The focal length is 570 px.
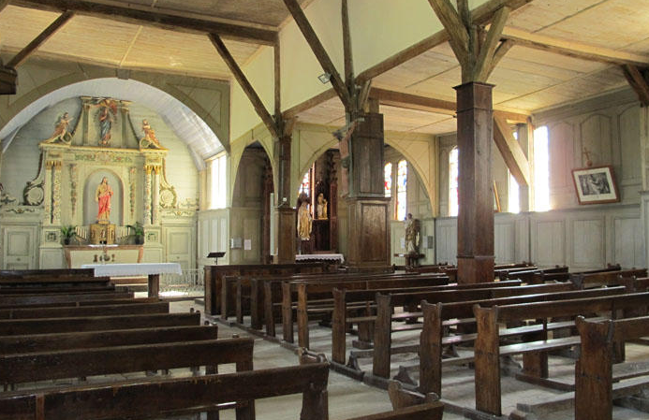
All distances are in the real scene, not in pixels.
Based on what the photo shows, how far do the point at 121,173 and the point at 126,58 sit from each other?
508 centimetres

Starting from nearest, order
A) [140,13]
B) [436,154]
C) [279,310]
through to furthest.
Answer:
[279,310] < [140,13] < [436,154]

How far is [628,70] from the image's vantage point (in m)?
9.22

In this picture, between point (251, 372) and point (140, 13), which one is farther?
point (140, 13)

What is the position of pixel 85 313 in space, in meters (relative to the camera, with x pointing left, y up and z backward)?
(1.98, -0.86, -4.72)

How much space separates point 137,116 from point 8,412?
18.1m

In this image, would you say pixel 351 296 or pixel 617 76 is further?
pixel 617 76

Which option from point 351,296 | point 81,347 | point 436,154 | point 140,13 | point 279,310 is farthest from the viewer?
point 436,154

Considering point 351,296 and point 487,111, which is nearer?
point 351,296

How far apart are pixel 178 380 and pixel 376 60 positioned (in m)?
7.83

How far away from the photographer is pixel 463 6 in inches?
281

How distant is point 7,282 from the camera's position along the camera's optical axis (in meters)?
8.15

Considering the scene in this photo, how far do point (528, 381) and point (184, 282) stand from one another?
1469 cm

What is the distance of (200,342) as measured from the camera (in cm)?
308

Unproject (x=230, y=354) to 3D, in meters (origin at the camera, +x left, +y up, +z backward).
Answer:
(0.52, -0.80, -3.16)

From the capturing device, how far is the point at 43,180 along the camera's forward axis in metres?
17.3

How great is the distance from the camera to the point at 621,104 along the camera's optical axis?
1076cm

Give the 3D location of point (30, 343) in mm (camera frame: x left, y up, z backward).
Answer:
(1766, -804, -3414)

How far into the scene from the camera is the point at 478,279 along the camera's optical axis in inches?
268

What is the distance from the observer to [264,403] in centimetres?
466

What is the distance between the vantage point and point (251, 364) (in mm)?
3227

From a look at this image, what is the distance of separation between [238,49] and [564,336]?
10.6m

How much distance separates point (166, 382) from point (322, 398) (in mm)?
677
